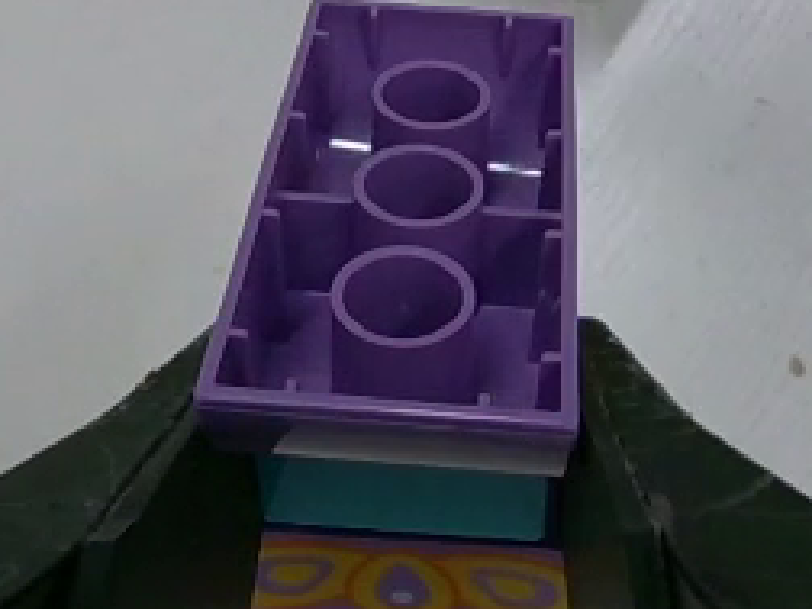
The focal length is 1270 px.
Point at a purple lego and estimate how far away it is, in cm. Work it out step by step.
Position in the image: (397, 298)
Opposite edges: (253, 215), (574, 247)
Size in the image = √((574 − 253)² + (247 − 215)²) = 323 px
Real size ≈ 3.2 cm
Distance from the camera = focal length × real size ÷ size in the image = 1270 × 3.2 ÷ 323 = 12.6 cm
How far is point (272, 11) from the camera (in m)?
0.401
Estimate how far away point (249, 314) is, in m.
0.121
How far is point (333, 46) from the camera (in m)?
0.150
